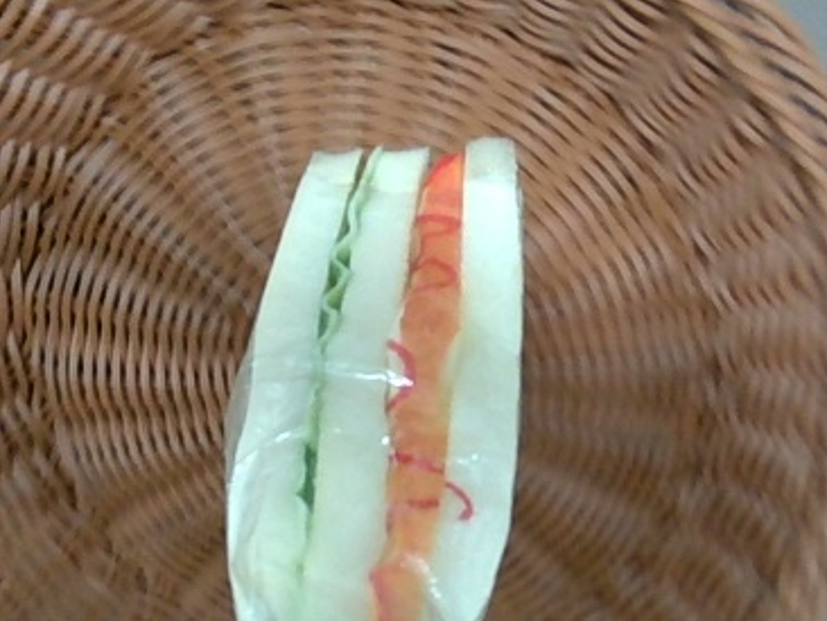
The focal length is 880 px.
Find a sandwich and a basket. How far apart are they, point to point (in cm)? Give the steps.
Sandwich: pixel (373, 486), depth ≈ 14.5 cm
Basket: pixel (12, 351), depth ≈ 28.3 cm
Offset across the image ≈ 12.8 cm
Depth offset = 28.3 - 14.5 = 13.8 cm
Total distance = √(offset across the image² + depth offset²) = √(12.8² + 13.8²) = 18.8 cm
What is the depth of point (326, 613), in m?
0.137
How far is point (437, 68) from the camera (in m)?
0.254
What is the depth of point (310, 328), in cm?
15.8
